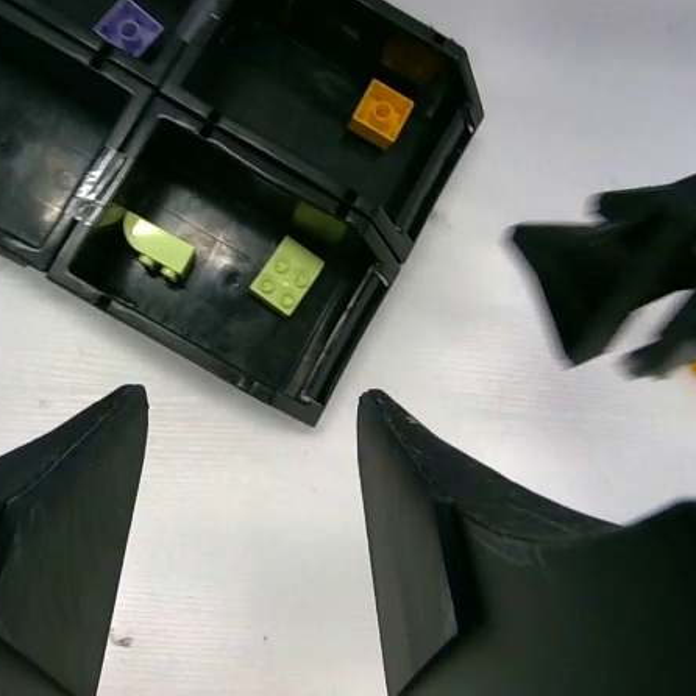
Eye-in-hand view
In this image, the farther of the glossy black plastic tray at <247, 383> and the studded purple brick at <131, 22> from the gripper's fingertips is the studded purple brick.
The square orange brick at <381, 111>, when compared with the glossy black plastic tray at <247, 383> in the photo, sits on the right.
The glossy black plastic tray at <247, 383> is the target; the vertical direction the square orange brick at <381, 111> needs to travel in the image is down.
